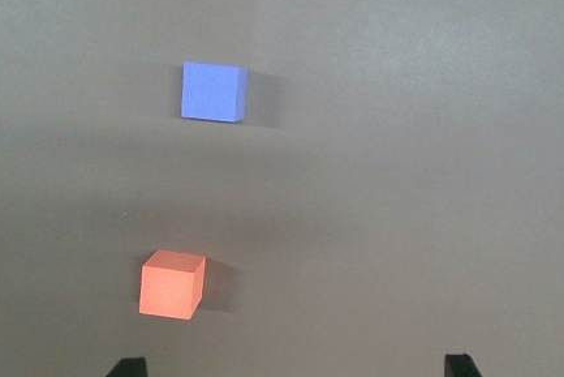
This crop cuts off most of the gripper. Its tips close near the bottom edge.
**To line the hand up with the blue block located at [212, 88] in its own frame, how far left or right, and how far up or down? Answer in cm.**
left 11.4, up 11.5

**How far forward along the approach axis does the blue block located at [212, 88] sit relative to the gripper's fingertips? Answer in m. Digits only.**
0.407

